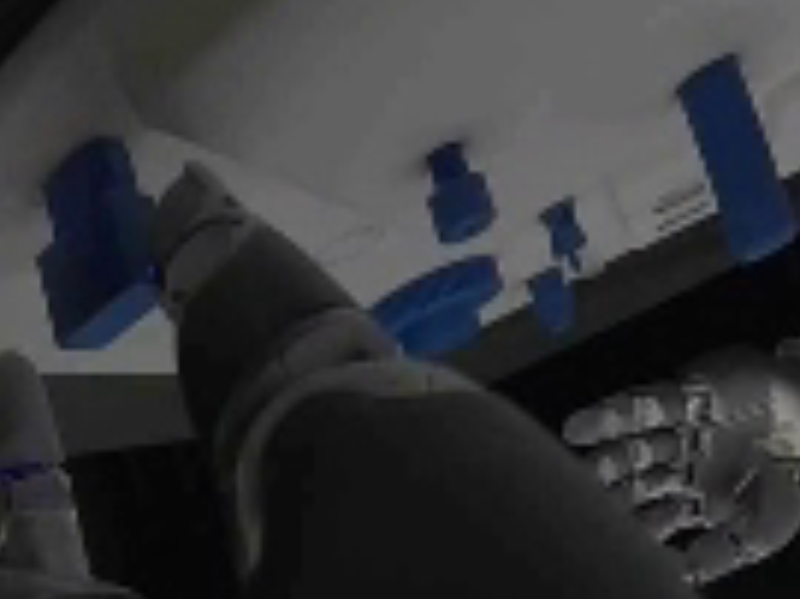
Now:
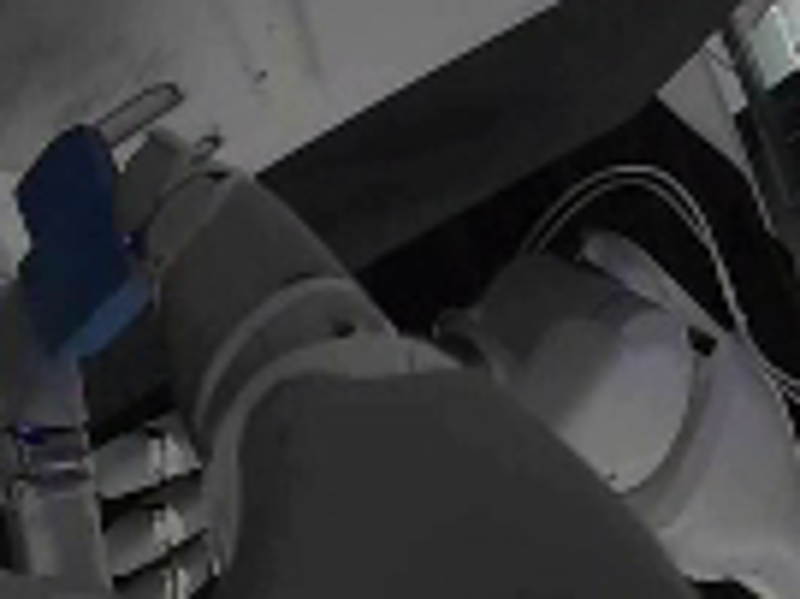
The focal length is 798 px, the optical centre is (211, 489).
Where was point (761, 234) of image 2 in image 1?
out of view
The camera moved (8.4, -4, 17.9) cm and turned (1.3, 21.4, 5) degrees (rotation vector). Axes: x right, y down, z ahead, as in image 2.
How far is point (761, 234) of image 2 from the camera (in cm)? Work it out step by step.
Same point in image 1: out of view, so can't triangulate
Depth ≈ 123.6 cm
